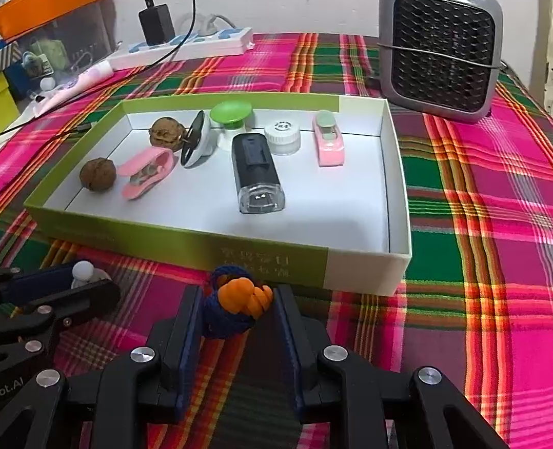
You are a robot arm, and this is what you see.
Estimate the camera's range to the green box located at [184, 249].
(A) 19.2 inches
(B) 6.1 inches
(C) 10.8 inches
(B) 6.1 inches
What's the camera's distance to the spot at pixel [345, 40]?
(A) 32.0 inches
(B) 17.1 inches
(B) 17.1 inches
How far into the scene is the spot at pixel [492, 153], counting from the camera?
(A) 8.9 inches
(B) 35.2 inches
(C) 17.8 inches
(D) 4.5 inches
(A) 8.9 inches
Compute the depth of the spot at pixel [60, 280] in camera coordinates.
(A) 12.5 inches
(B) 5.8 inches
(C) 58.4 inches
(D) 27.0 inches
(B) 5.8 inches
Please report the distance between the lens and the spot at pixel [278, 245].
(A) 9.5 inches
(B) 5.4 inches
(B) 5.4 inches
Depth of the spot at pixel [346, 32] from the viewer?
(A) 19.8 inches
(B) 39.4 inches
(A) 19.8 inches
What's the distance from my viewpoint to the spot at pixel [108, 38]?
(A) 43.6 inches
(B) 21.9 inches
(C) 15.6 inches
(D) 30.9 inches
(B) 21.9 inches
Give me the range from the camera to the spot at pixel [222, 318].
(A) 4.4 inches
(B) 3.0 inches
(A) 4.4 inches
